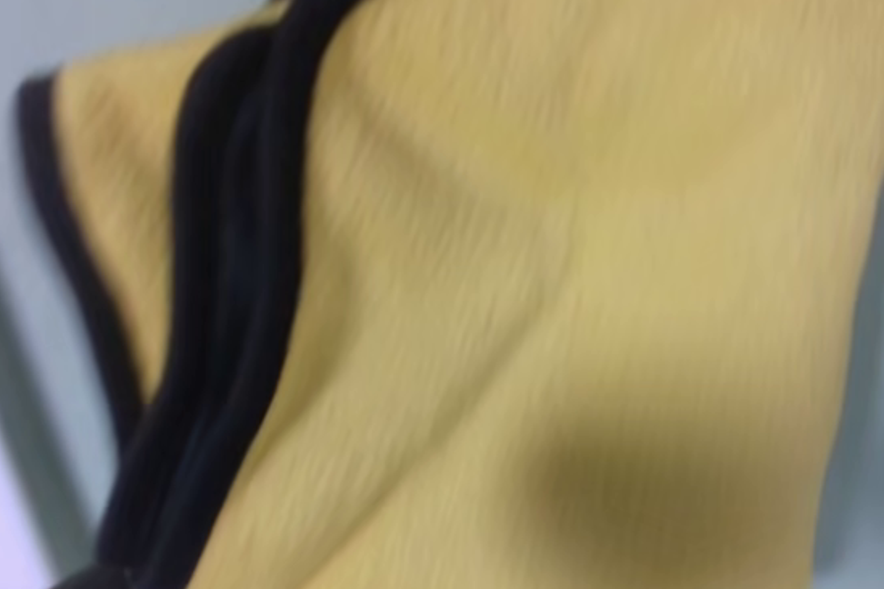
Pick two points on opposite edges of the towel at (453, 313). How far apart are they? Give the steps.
Actual span ≈ 16.5 cm
Edges: (82, 313), (850, 313)
Span in pixels = 850 − 82 = 768 px
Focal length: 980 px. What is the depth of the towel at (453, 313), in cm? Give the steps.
Depth = focal length × actual span ÷ span in pixels = 980 × 16.5 ÷ 768 = 21.1 cm
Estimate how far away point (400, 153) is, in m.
0.198
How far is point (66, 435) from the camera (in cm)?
23.2
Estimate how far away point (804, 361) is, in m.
0.197
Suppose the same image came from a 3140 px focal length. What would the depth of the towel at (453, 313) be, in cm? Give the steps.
Depth = focal length × actual span ÷ span in pixels = 3140 × 16.5 ÷ 768 = 67.5 cm
